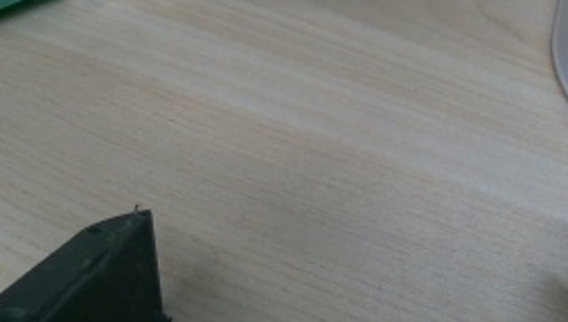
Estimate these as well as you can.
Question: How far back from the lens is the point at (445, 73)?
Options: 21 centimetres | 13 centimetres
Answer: 13 centimetres

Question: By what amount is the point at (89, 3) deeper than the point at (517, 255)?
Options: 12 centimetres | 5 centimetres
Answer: 5 centimetres

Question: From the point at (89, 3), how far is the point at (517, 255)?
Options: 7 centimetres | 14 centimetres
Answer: 14 centimetres

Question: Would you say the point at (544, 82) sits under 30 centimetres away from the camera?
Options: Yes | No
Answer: Yes

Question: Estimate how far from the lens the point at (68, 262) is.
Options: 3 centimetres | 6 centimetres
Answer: 6 centimetres

